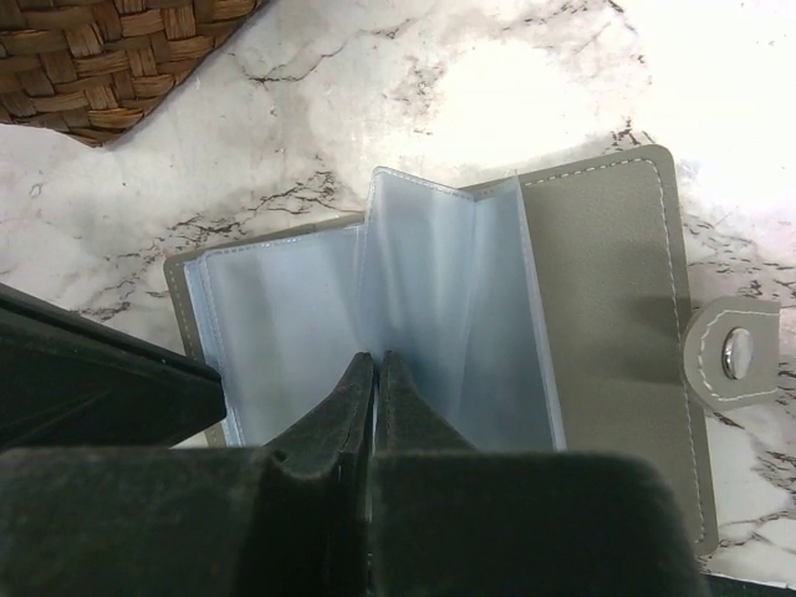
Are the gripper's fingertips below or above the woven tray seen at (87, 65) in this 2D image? below
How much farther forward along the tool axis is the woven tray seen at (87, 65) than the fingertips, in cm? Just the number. 5.3
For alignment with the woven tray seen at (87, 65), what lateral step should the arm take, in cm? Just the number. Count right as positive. -7.9
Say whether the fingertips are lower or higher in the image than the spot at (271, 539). higher
